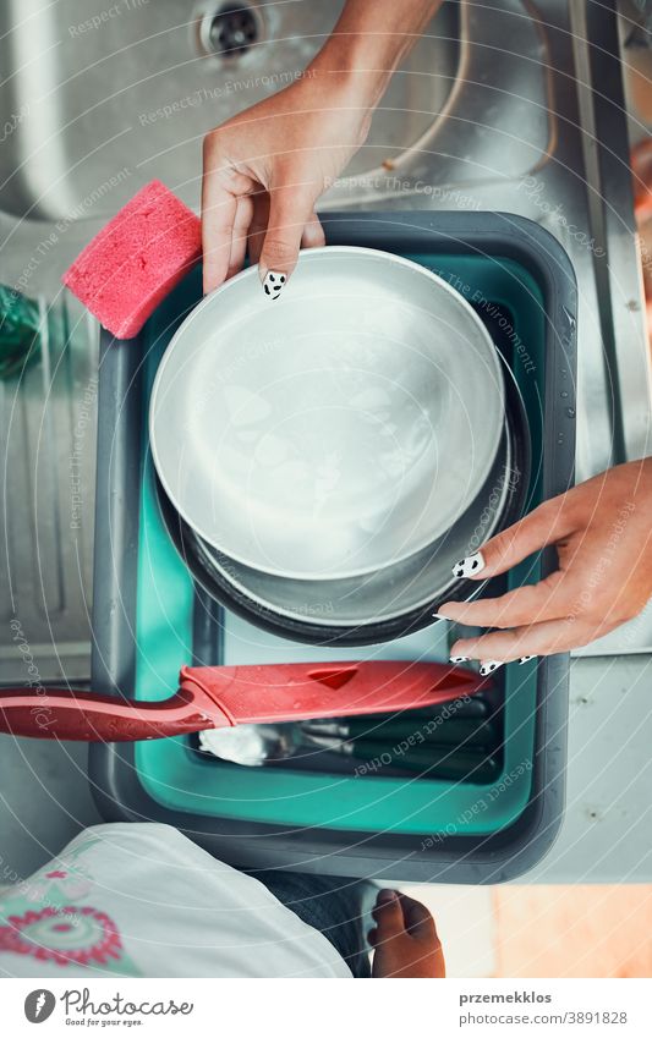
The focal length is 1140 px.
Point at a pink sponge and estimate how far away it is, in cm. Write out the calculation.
Position in the image: (136, 259)
Edge pixels: (94, 316), (179, 201)
Size in the image = sqrt((179 - 94)**2 + (316 - 201)**2) = 143 px
Physical size ~ 8.0 cm
Distance = focal length * physical size / size in the image = 1140 * 8.0 / 143 = 63.8 cm
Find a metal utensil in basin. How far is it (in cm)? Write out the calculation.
Position in the image: (328, 415)
Edge pixels: (162, 481), (494, 351)
Size in the image = sqrt((494 - 162)**2 + (481 - 351)**2) = 357 px
Physical size ~ 21.5 cm
Distance = focal length * physical size / size in the image = 1140 * 21.5 / 357 = 68.7 cm
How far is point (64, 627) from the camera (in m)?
0.809
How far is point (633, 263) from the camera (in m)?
0.768
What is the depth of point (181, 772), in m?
0.686
